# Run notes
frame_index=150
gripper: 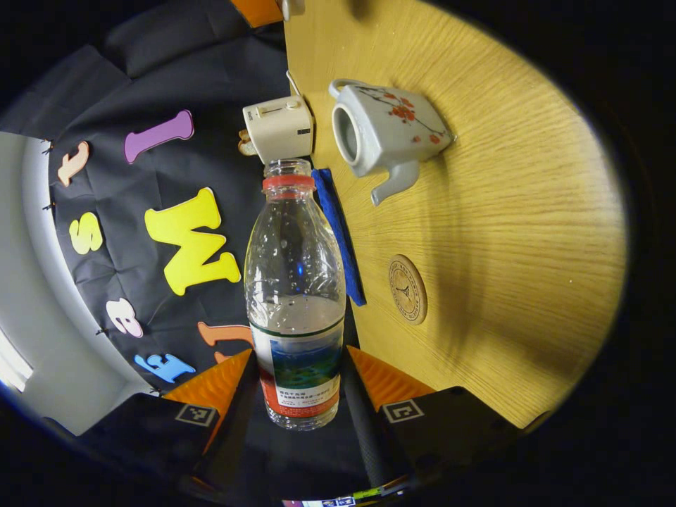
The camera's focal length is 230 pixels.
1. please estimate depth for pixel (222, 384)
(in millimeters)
About 82 millimeters.
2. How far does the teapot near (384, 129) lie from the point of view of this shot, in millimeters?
About 111 millimeters.
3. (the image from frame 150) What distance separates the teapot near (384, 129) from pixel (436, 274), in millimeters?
About 158 millimeters.
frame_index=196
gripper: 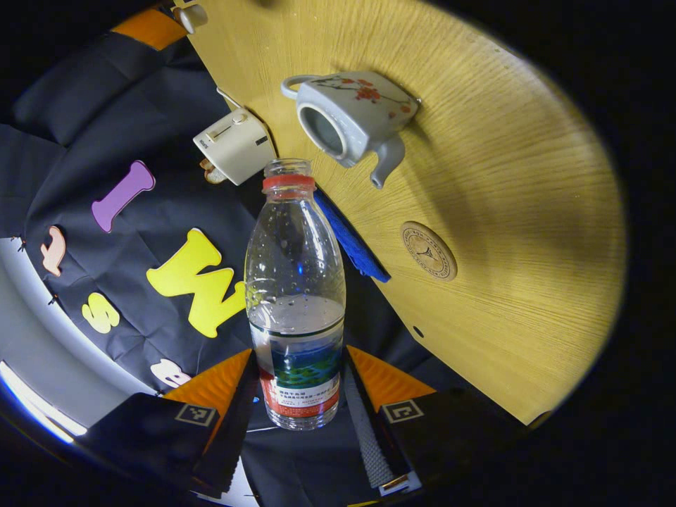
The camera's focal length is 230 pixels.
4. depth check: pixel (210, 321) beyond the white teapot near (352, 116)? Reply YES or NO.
YES.
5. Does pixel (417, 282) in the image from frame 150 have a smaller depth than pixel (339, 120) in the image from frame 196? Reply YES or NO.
NO.
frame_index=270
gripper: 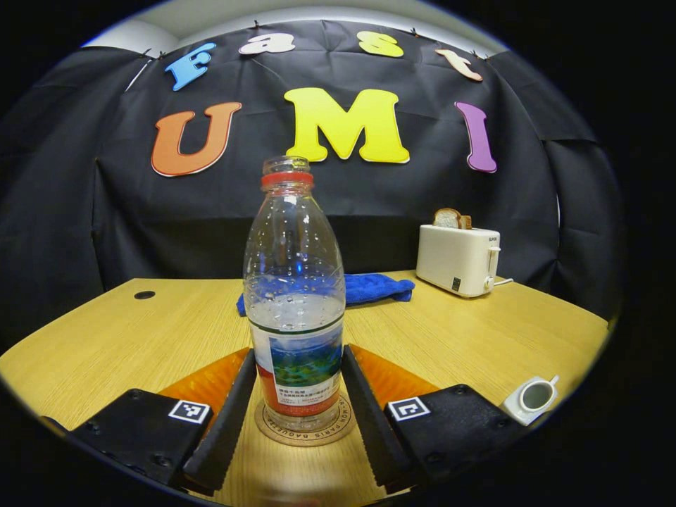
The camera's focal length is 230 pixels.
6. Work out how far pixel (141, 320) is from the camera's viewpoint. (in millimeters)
About 262 millimeters.
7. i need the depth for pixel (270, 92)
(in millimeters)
About 488 millimeters.
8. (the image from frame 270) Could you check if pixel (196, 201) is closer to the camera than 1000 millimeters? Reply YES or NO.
YES.
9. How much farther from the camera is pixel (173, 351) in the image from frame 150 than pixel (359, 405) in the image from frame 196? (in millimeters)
615 millimeters.
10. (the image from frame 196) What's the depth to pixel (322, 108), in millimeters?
About 113 millimeters.
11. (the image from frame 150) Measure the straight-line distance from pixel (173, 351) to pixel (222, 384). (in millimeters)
About 981 millimeters.
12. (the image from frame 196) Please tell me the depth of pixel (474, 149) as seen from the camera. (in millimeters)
About 120 millimeters.
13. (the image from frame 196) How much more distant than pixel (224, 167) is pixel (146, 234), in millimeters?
About 127 millimeters.
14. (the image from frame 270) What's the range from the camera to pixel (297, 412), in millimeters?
About 114 millimeters.
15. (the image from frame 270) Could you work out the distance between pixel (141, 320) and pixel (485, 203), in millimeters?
About 962 millimeters.
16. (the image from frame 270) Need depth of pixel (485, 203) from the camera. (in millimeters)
About 617 millimeters.
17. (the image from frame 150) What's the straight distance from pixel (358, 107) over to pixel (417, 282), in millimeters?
About 203 millimeters.
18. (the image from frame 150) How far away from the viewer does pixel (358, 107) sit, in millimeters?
About 108 millimeters.
